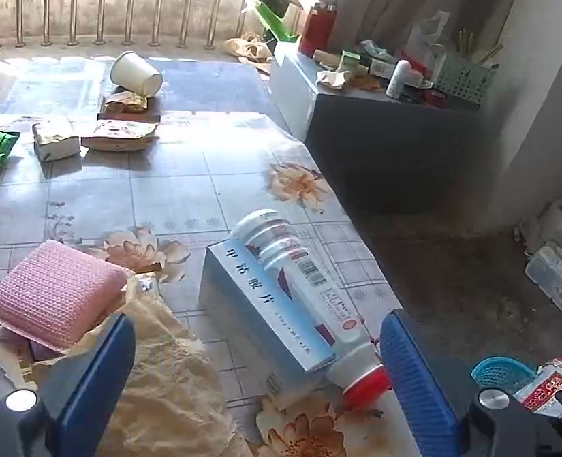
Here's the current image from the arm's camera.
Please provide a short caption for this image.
Gripper above a cluttered floral table
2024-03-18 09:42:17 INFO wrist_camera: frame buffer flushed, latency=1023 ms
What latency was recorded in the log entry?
The recorded latency was 1023 ms.
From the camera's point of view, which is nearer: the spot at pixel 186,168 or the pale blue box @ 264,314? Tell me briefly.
It looks like the pale blue box @ 264,314 is nearer.
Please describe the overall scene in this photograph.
A sunlit table with a tiled floral covering holds a pale blue and white box, white containers, a pink textured pad, crumpled brown paper and a tipped-over cup. Behind it, a grey surface is cluttered with small items and a basket, and a railing runs along the far side. Two dark gripper fingers are visible at the bottom of the image.
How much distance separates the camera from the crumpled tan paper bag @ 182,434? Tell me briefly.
About 0.219 m.
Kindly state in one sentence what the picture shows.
The picture shows a robotic gripper positioned over a floral-patterned table on which a box, white containers, a pink pad and crumpled paper are lying.
